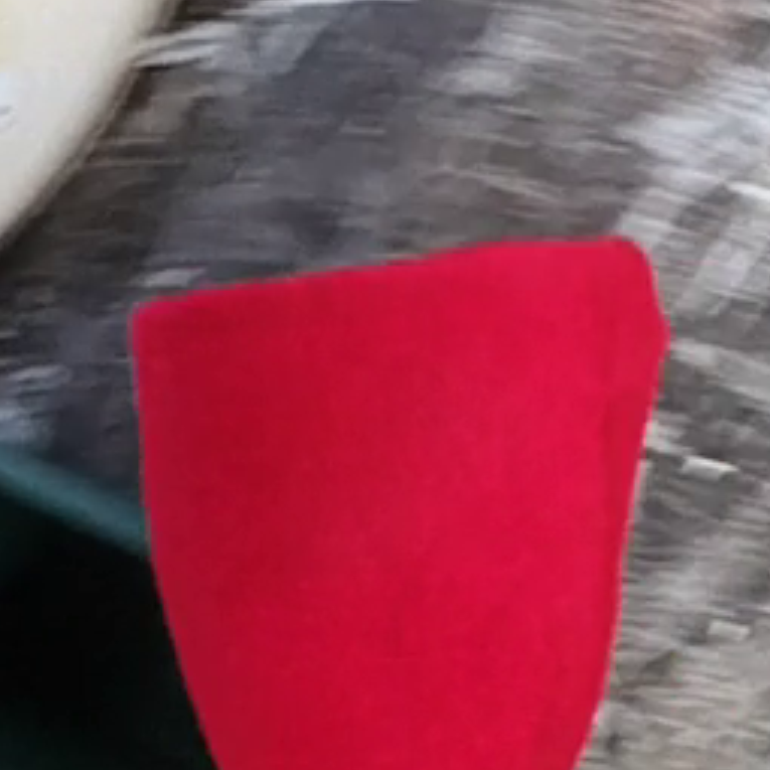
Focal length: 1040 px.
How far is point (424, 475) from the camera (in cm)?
6.8
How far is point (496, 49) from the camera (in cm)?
25.3
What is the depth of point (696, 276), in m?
0.23
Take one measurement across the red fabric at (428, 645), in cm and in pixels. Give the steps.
Physical span ≈ 3.3 cm
Edges: (190, 683), (616, 616)
Span in pixels = sqrt((616 - 190)^2 + (683 - 616)^2) = 431 px
